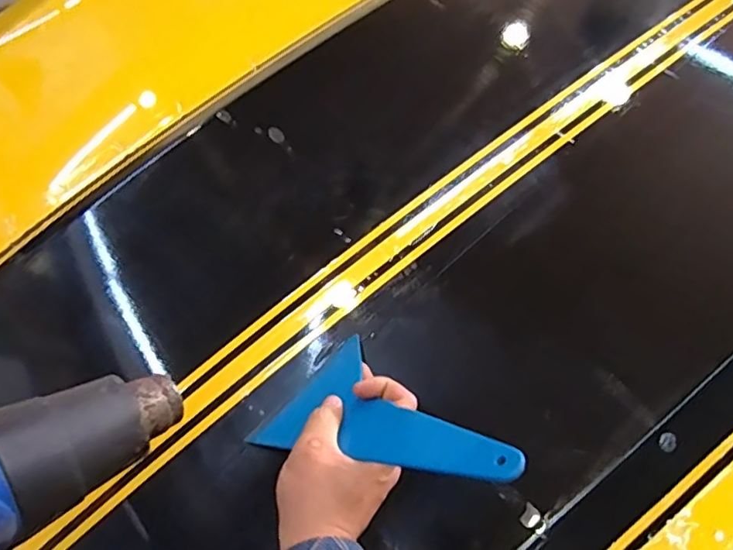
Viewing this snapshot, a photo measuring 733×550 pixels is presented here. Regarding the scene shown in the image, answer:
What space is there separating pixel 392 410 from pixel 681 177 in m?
0.538

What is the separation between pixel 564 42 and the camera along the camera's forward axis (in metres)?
2.435

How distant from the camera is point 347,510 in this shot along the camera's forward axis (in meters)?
0.417

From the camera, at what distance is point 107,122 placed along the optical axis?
4.362 ft

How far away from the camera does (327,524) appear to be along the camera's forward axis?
0.411 meters

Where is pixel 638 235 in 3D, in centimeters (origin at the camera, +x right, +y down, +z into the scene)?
(33.5, -4.9, 70.0)

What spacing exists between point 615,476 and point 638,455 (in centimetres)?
2.8

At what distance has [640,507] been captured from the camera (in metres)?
0.498

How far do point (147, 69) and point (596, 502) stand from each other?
122.6cm

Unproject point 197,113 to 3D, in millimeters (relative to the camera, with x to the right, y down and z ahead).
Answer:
(-215, -206, 759)

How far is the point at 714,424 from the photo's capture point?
525 millimetres

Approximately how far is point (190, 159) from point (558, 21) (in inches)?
74.23

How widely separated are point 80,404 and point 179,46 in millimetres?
1132

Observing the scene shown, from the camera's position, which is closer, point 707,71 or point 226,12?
point 707,71

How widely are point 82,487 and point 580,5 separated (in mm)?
2580

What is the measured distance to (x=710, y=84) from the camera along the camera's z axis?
0.701 meters

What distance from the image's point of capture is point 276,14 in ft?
4.423

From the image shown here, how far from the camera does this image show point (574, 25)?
2382 mm

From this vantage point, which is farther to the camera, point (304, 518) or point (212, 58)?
point (212, 58)

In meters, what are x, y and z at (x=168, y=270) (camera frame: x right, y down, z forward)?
(-0.437, -0.009, 1.314)

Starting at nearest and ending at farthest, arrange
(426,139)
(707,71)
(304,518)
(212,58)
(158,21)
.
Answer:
(304,518) → (707,71) → (158,21) → (212,58) → (426,139)

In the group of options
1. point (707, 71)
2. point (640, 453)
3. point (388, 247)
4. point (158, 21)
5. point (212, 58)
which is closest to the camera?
point (640, 453)

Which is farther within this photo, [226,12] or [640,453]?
[226,12]
